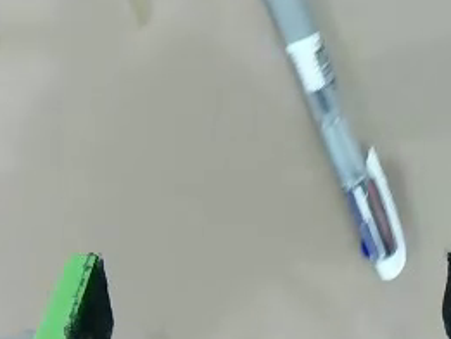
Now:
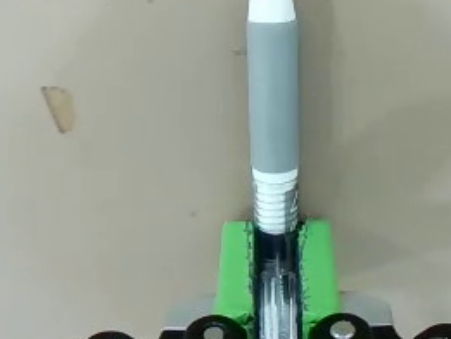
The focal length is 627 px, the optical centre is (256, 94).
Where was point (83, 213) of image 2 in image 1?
[154, 92]
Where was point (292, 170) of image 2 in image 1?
[316, 32]
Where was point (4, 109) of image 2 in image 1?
[94, 8]
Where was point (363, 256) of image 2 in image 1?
[372, 115]
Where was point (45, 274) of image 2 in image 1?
[117, 153]
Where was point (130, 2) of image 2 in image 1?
out of view
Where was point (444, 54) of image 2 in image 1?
out of view
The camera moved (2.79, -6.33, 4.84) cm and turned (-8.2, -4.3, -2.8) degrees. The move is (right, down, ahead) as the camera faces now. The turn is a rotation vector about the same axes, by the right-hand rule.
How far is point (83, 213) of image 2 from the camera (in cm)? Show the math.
Same point in image 1: (154, 92)
Lens distortion: too large to triangulate
Depth by eye: about 16.0 cm
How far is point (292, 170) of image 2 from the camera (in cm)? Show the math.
Same point in image 1: (316, 32)
Lens distortion: small
Corrected for the turn = (316, 32) rotated by (8.2, 4.3, 2.8) degrees = (371, -57)
Parallax in y = -57 - 170 = -227 px
Pixels from centre = -57 - 94 = -151 px
Depth = (focal length * move down - pixels from centre * move ahead) / parallax = (627 * (-6.33) - (-151) * 4.84) / (-227) = (-3968.91 - (-730.84)) / (-227) = -3238.07 / (-227) = 14.3 cm
